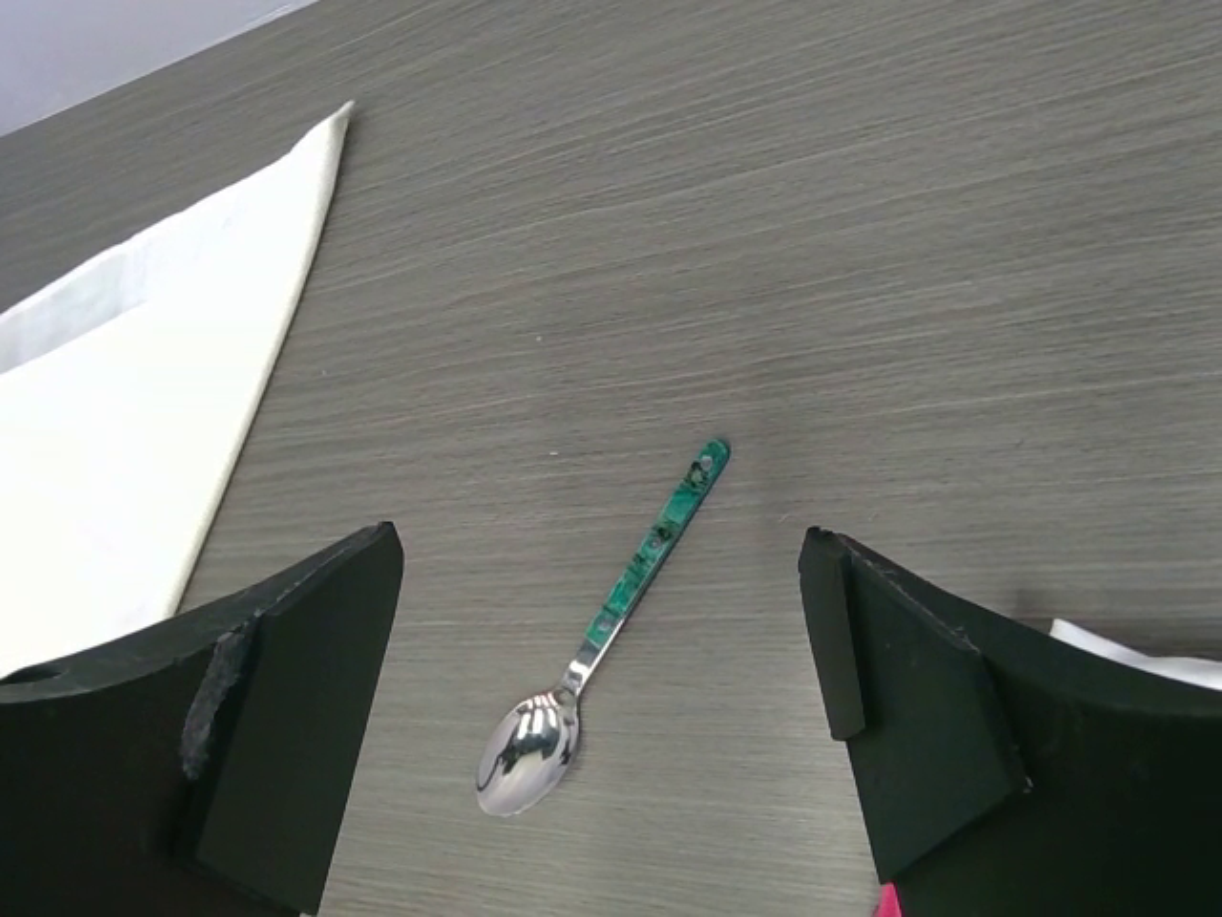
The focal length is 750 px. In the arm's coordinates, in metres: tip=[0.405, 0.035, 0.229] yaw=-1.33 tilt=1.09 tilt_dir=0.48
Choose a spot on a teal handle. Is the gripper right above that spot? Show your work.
Teal handle: pixel (711, 463)
Going straight down, the gripper lands at: (797, 570)
Error right in the picture ≈ -0.036 m
Error up in the picture ≈ 0.049 m
Picture right, in the arm's axes = (cos(yaw), sin(yaw)) = (cos(-1.33), sin(-1.33)) = (0.238, -0.971)
Picture up, in the arm's axes = (-sin(yaw), cos(yaw)) = (0.971, 0.238)
Move = error right × picture right + error up × picture up = -0.036 × (0.238, -0.971) + 0.049 × (0.971, 0.238) = (0.039, 0.047) m
New position = tip + move = (0.405, 0.035) + (0.039, 0.047) = (0.444, 0.082) m
Length of the move = √(0.039² + 0.047²) = 0.061 m
Lined up (within 0.02 m)? 0.061 ≥ 0.02, so no
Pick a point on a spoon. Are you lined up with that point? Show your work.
Spoon: pixel (531, 746)
Going straight down, the gripper lands at: (797, 570)
Error right in the picture ≈ -0.123 m
Error up in the picture ≈ -0.083 m
Picture right, in the arm's axes = (cos(yaw), sin(yaw)) = (cos(-1.33), sin(-1.33)) = (0.238, -0.971)
Picture up, in the arm's axes = (-sin(yaw), cos(yaw)) = (0.971, 0.238)
Move = error right × picture right + error up × picture up = -0.123 × (0.238, -0.971) + (-0.083) × (0.971, 0.238) = (-0.110, 0.100) m
New position = tip + move = (0.405, 0.035) + (-0.110, 0.100) = (0.295, 0.135) m
Length of the move = √((-0.110)² + 0.100²) = 0.149 m
Lined up (within 0.02 m)? 0.149 ≥ 0.02, so no
